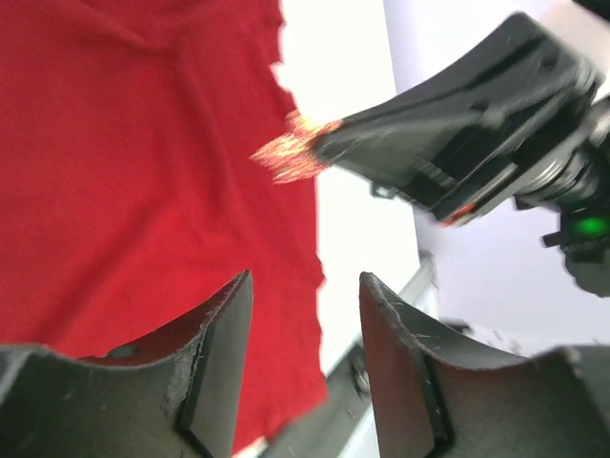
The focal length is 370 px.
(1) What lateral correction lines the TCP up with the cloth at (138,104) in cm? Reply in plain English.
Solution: For the fingers to line up with the cloth at (138,104), the hand should shift 13.3 centimeters to the left.
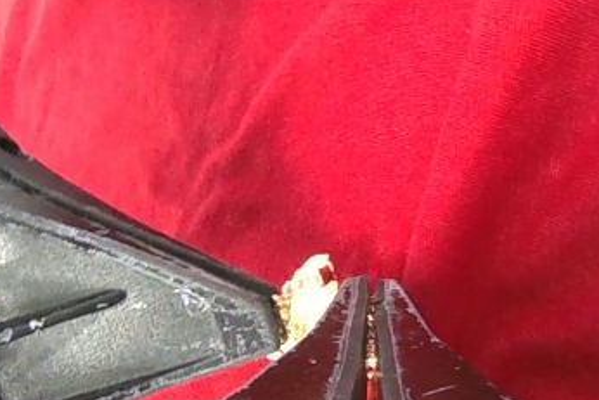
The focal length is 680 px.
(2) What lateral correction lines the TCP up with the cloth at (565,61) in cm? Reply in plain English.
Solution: For the fingers to line up with the cloth at (565,61), the hand should shift 3.7 centimeters to the right.
